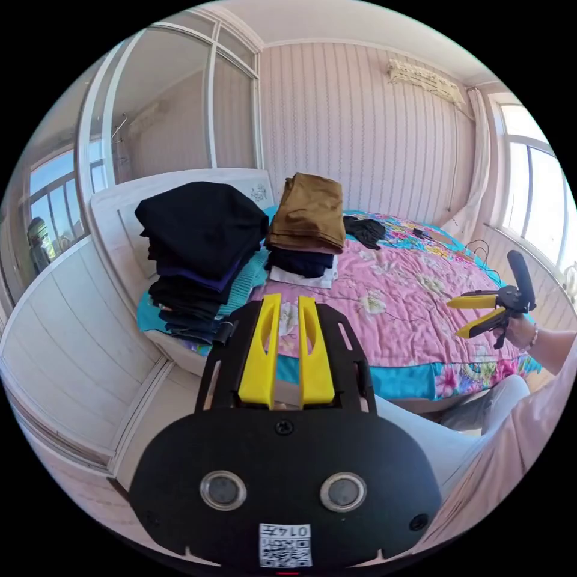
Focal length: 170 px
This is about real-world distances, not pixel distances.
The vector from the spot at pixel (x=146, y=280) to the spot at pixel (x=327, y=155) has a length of 232.6 centimeters.
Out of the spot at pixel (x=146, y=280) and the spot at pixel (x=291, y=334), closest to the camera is the spot at pixel (x=291, y=334).
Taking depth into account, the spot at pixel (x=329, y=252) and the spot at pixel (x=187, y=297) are 50.8 centimeters apart.
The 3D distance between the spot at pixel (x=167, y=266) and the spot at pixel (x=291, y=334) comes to 42.7 centimeters.
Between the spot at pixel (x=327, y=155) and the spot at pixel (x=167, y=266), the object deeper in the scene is the spot at pixel (x=327, y=155).
